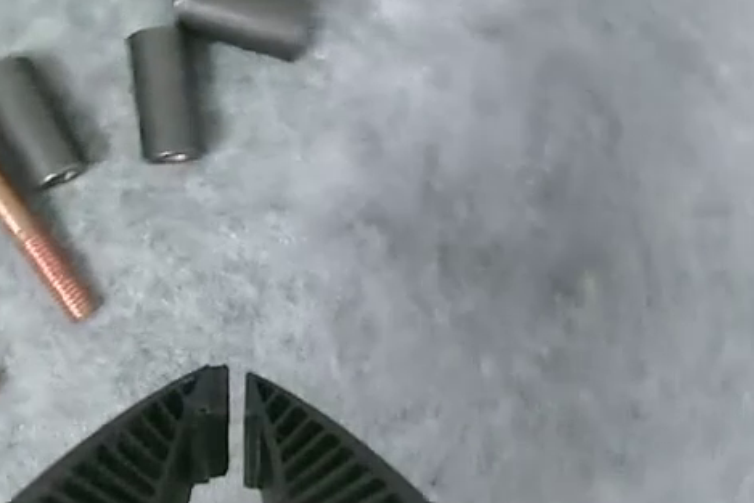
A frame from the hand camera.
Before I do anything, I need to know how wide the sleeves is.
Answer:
1.5 cm
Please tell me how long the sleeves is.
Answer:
3.6 cm
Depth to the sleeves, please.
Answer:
19.8 cm
